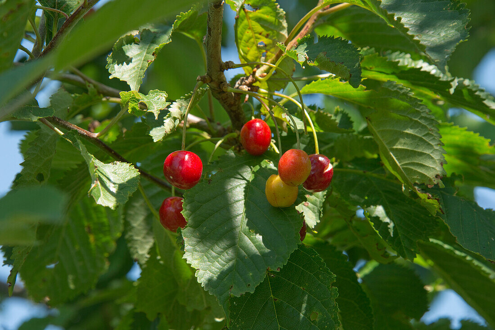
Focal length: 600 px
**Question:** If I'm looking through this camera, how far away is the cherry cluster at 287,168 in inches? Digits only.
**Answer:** 11.4

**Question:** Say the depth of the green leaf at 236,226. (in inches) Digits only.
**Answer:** 11.7

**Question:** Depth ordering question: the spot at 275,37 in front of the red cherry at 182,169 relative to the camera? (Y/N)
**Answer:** N.

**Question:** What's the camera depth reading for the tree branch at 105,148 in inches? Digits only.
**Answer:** 12.8

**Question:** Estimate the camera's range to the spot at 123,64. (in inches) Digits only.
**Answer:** 12.8

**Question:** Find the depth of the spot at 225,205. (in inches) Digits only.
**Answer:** 12.0

